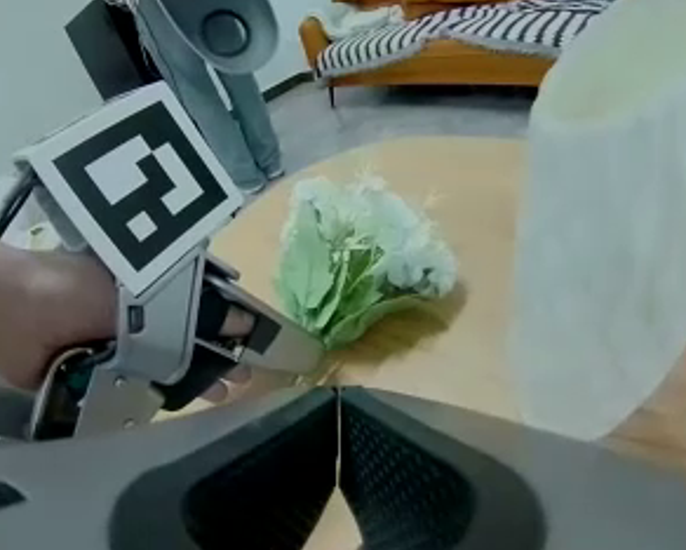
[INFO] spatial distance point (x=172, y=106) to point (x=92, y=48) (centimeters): 190.7
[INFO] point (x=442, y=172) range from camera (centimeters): 37.3
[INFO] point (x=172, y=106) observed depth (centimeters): 13.0
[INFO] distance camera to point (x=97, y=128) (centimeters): 11.0
